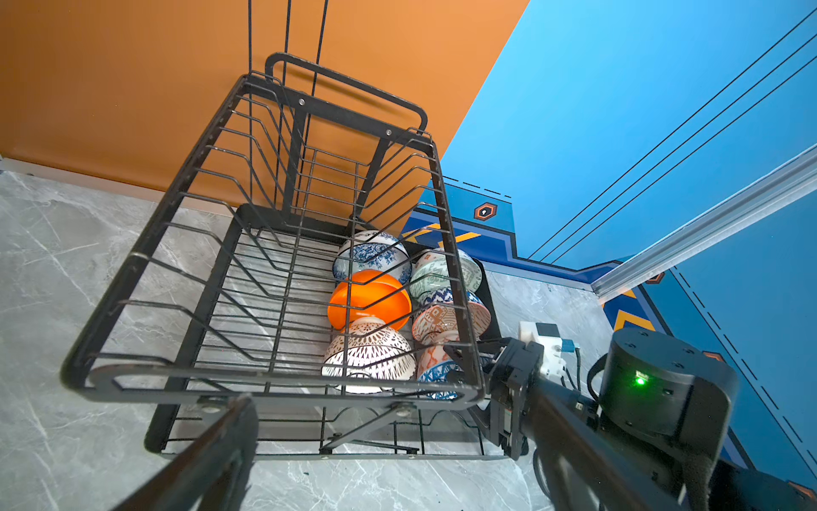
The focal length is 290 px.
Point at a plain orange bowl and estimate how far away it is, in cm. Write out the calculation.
Location: (395, 307)
Opposite edges: (330, 299), (409, 299)
Size in the image = 409 - 330 = 79 px
Real size: about 10.6 cm
Distance from the camera = focal length * real size / size in the image = 290 * 10.6 / 79 = 38.9 cm
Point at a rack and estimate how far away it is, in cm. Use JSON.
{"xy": [265, 304], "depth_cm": 40.9}
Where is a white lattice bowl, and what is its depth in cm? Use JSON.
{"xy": [381, 345], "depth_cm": 32.0}
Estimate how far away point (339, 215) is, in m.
0.536
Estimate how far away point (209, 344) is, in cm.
35.7
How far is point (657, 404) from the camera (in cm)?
19.9
